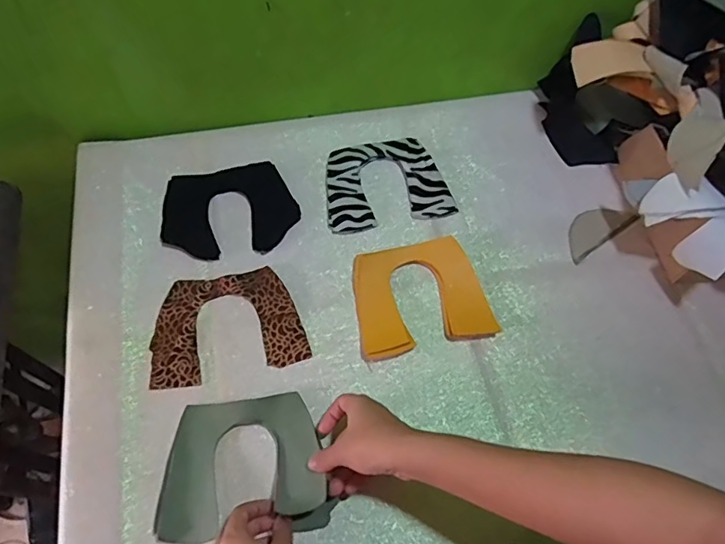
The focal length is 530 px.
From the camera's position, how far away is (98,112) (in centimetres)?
66.1

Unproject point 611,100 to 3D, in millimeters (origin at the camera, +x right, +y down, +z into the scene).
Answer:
(316, -217, 672)

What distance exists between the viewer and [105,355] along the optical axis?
1.827 feet

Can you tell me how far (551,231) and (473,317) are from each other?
175 millimetres

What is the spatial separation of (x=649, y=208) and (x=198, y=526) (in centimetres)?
56.0

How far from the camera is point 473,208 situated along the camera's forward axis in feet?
2.207

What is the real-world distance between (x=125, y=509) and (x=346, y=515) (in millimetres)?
206

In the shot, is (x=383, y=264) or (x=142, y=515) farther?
(x=383, y=264)

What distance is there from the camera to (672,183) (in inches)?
21.84

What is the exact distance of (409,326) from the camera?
23.20 inches

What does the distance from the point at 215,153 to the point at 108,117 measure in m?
0.140

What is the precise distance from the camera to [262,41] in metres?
0.608

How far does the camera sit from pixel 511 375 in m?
0.572

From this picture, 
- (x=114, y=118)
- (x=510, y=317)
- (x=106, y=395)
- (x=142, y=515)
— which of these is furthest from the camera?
(x=114, y=118)

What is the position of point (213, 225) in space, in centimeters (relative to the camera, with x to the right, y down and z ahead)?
(-18.1, -5.7, 64.1)

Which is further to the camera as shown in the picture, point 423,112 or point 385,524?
point 423,112

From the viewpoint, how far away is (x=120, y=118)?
678mm

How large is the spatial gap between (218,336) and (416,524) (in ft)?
0.916

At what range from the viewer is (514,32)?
26.52 inches

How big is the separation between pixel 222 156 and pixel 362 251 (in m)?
0.224

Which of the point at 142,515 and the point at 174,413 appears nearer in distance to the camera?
the point at 142,515

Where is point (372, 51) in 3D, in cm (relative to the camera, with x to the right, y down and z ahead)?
(1.3, -27.3, 65.7)

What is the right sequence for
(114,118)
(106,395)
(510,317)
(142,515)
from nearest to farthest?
(142,515) < (106,395) < (510,317) < (114,118)
